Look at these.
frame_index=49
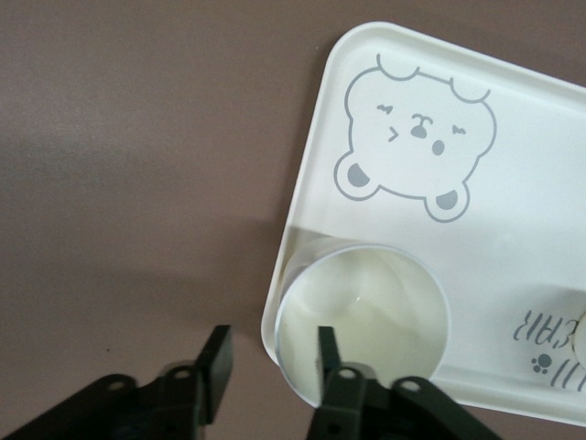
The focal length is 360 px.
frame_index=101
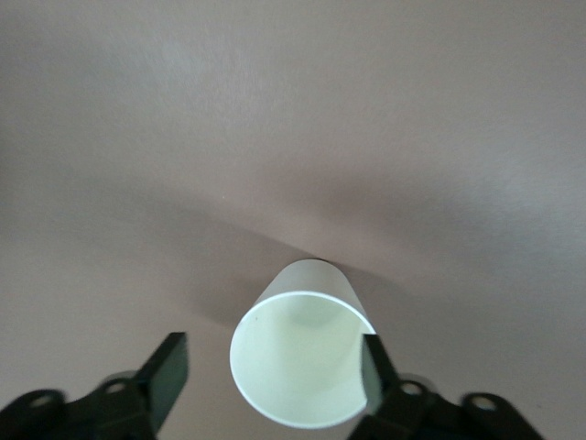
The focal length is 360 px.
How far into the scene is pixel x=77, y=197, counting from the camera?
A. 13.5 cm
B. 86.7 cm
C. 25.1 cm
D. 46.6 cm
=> C. 25.1 cm
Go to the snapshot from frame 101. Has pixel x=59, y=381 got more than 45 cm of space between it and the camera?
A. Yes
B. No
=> B. No
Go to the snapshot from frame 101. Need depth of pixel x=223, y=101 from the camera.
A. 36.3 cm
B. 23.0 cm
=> B. 23.0 cm
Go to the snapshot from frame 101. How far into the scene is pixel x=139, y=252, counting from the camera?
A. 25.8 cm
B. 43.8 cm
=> A. 25.8 cm
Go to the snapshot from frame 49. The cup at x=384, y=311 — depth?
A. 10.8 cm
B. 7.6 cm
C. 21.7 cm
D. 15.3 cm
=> C. 21.7 cm
